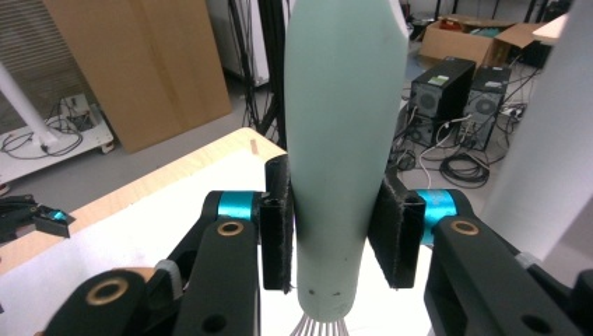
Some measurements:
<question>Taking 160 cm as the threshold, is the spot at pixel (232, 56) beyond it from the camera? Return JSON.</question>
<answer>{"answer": true}</answer>
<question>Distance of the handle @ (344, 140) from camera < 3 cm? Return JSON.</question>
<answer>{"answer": false}</answer>
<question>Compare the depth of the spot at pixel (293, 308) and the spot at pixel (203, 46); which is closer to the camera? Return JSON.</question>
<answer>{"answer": "spot at pixel (293, 308)"}</answer>
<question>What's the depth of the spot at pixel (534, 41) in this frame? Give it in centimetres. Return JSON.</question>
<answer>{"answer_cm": 222}</answer>
